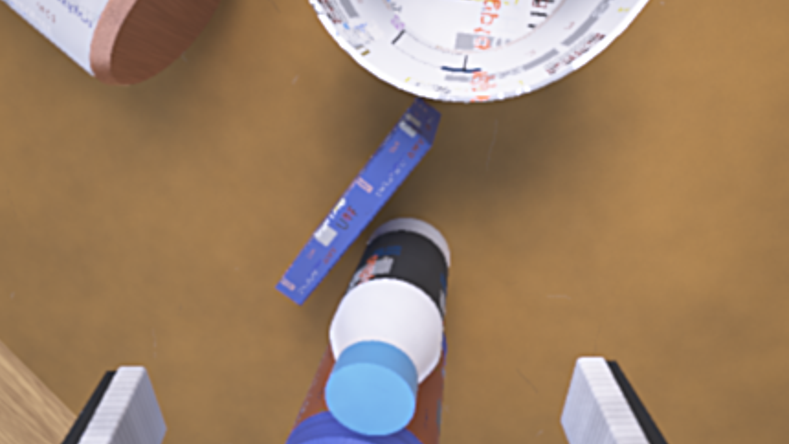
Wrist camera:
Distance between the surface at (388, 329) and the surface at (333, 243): 44 millimeters
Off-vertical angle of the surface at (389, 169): 90°
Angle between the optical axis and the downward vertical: 23°
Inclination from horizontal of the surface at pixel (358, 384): 0°
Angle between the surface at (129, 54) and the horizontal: 90°
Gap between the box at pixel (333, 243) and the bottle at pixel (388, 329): 11 millimeters
